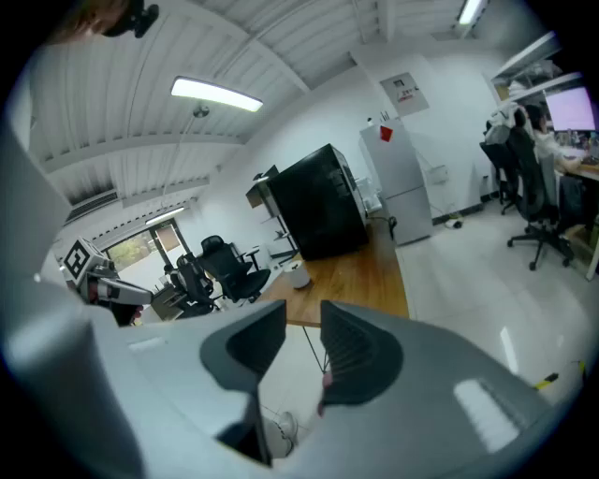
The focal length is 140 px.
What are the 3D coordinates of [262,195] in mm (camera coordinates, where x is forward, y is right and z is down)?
(2543, -722, -728)

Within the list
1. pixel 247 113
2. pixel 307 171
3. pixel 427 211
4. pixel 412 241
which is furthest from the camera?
pixel 247 113

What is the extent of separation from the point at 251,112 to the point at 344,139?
1704mm

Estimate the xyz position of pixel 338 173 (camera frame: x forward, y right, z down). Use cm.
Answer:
(53.8, 15.2, -24.6)

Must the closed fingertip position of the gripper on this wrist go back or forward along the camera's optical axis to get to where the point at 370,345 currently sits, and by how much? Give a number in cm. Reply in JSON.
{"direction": "back", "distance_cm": 4.8}

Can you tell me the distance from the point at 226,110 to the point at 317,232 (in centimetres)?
249.6

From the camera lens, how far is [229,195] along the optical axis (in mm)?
3413

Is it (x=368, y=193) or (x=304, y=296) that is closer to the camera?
(x=304, y=296)

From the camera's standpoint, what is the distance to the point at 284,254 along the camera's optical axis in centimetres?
328.7

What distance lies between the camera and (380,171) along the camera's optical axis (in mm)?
1396

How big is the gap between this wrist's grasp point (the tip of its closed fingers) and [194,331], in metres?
0.076

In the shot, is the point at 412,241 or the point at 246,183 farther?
the point at 246,183

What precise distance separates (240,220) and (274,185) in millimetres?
3247

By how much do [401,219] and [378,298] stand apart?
154.8cm

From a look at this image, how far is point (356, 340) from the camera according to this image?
0.229 ft

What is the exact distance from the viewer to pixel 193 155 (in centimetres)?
224.9

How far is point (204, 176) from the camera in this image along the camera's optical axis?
3.453 metres

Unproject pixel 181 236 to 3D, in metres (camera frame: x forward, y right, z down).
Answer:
(4.191, -4.336, 0.091)

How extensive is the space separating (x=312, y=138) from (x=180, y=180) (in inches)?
133.26

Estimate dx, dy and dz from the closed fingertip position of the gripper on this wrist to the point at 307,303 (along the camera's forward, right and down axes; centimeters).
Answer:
(34.9, 2.9, 18.8)

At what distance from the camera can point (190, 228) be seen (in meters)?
4.388

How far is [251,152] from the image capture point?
8.724 ft

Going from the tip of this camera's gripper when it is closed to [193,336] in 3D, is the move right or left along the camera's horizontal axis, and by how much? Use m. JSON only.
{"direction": "left", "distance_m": 0.033}

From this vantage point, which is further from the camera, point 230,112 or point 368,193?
point 230,112

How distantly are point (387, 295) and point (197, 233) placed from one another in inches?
230.16

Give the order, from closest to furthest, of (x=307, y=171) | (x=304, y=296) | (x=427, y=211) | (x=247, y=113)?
(x=304, y=296) < (x=307, y=171) < (x=427, y=211) < (x=247, y=113)

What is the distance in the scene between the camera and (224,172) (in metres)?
3.242
